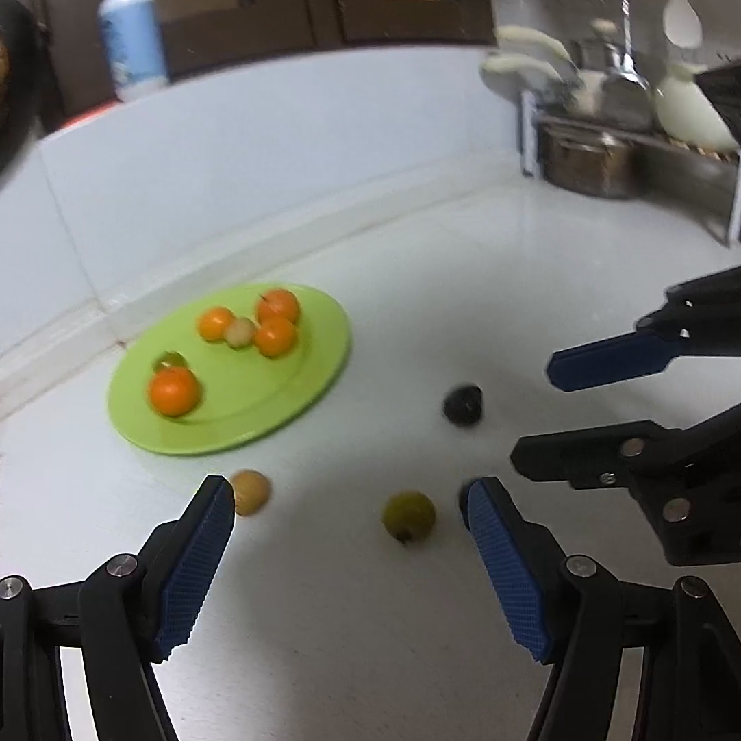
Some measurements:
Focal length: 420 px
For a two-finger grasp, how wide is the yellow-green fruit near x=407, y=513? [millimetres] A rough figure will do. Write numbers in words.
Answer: twenty-seven millimetres
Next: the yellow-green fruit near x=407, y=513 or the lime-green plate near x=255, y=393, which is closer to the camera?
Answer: the yellow-green fruit
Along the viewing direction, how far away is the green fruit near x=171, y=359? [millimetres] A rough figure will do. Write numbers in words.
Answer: three hundred thirty-seven millimetres
